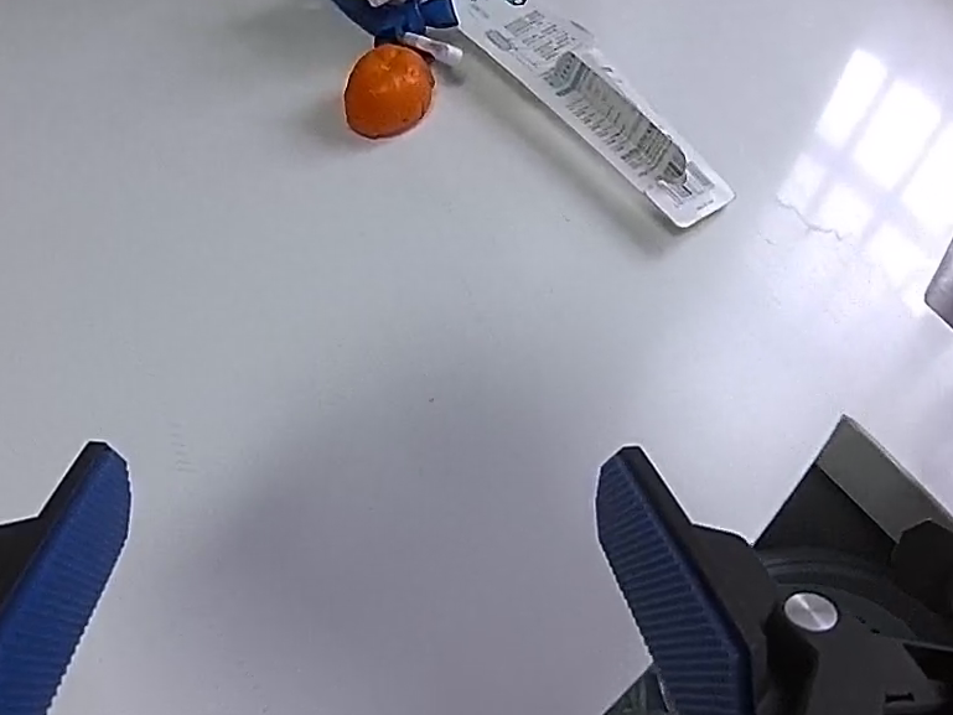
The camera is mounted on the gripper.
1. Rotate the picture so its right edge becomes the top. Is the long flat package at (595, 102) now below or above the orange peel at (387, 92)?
above
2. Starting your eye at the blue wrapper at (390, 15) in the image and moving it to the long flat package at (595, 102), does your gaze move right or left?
right
